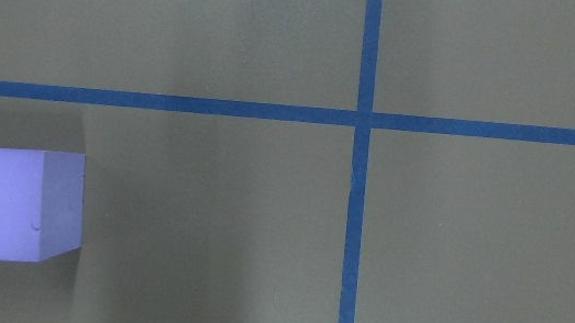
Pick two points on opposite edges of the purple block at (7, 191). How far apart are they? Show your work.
Actual size ≈ 6.0 cm
Edge pixels: (4, 259), (9, 150)
Size in pixels = sqrt((9 - 4)^2 + (259 - 150)^2) = 109 px
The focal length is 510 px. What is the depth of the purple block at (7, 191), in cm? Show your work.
Distance = focal length * actual size / size in pixels = 510 * 6.0 / 109 = 28.1 cm
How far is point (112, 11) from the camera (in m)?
0.343
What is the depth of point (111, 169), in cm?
34.0
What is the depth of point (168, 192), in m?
0.339
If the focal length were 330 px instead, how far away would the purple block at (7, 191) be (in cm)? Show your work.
Distance = focal length * actual size / size in pixels = 330 * 6.0 / 109 = 18.2 cm
